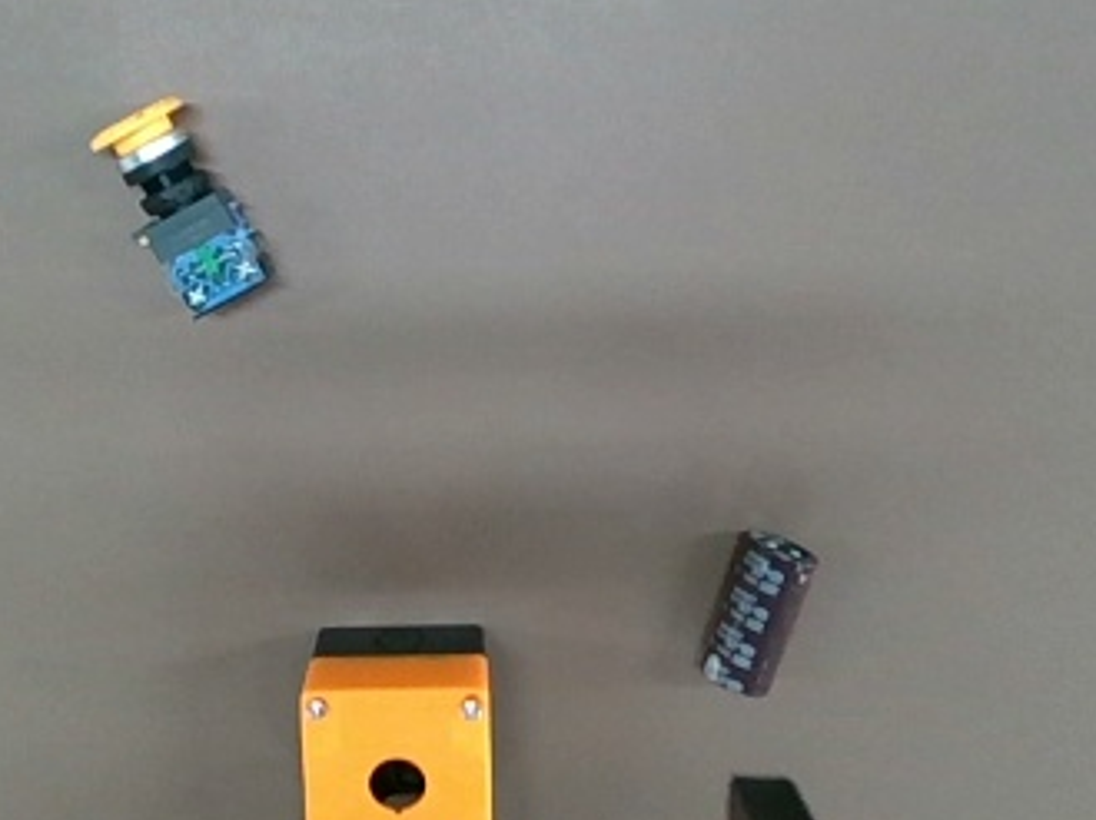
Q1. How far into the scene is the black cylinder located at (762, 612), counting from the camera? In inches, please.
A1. The camera is 20.3 in from the black cylinder located at (762, 612).

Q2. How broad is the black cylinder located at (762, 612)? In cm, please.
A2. I'd put it at 3.3 cm.

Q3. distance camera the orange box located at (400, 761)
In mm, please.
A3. Roughly 502 mm.

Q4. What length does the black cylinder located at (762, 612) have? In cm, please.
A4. Probably 6.5 cm.

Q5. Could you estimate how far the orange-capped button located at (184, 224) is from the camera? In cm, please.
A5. 48.7 cm.

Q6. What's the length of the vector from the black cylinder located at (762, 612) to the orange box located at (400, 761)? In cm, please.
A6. I get 15.6 cm.

